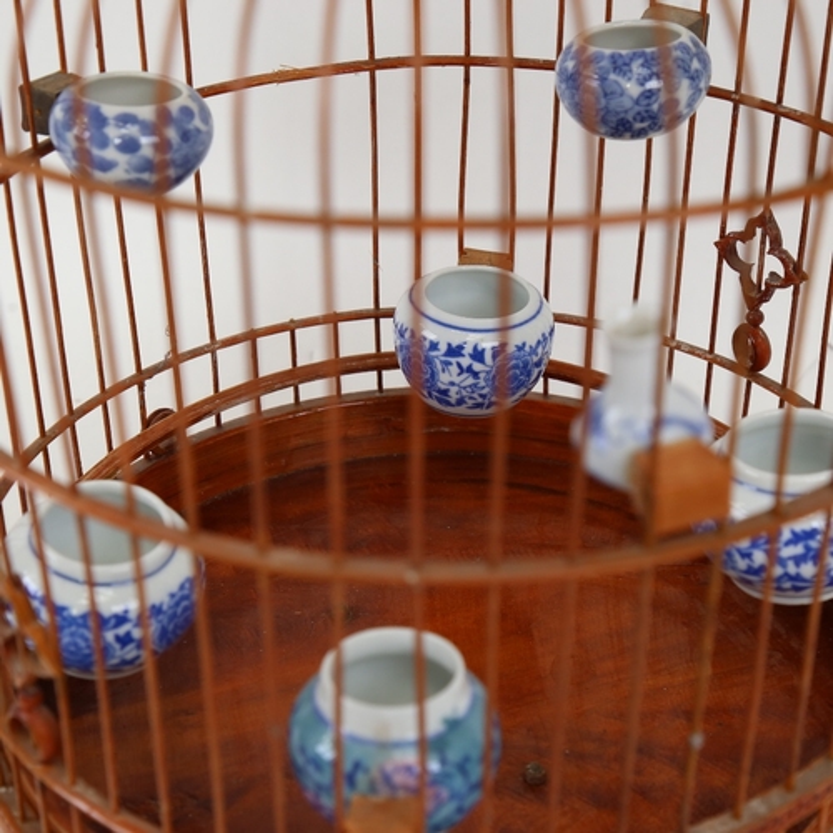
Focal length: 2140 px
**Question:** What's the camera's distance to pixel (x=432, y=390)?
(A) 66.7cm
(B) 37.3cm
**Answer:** A

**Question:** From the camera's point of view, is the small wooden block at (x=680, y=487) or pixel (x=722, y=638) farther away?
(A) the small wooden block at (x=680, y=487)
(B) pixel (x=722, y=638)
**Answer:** B

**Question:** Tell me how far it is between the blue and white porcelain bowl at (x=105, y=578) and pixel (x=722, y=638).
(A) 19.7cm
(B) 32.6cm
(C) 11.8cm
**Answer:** A

